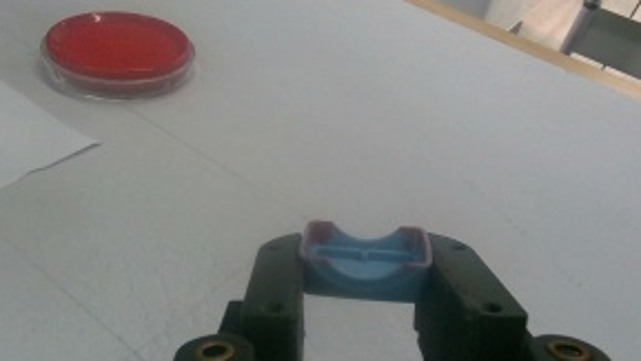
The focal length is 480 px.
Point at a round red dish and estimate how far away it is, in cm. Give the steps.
Location: (114, 54)
Endpoints: (43, 54), (191, 54)
Size in the image = 191 - 43 = 148 px
Physical size ≈ 7.5 cm
Distance = focal length · physical size / size in the image = 480 · 7.5 / 148 = 24.3 cm
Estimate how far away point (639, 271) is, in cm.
22.6
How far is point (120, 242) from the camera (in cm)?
18.5
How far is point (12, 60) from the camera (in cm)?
25.9
